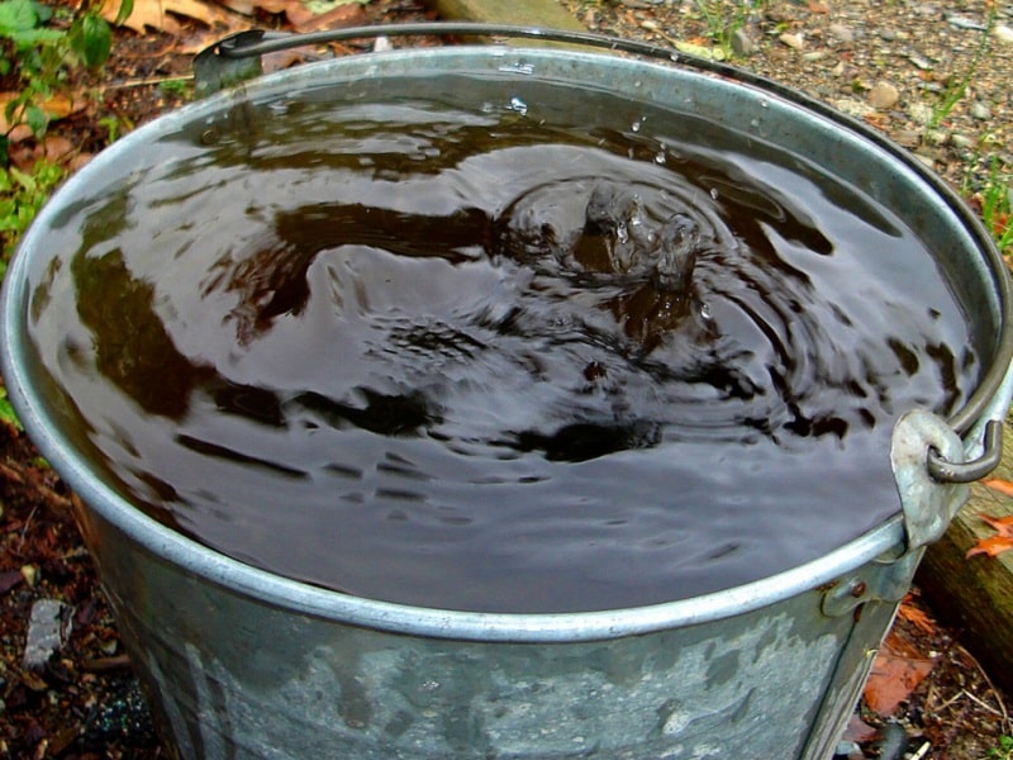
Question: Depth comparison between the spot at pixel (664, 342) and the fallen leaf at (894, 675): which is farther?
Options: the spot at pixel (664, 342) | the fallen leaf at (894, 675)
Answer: the fallen leaf at (894, 675)

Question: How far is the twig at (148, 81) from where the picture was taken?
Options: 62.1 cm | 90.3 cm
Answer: 90.3 cm

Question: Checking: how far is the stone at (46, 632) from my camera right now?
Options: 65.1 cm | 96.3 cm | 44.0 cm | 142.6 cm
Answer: 65.1 cm

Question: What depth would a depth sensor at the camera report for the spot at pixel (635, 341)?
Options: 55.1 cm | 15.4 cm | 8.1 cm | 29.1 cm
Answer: 55.1 cm

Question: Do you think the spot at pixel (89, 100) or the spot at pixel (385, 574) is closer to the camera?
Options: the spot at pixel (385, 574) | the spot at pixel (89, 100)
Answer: the spot at pixel (385, 574)

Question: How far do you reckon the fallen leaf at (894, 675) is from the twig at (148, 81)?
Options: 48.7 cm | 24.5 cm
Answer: 48.7 cm

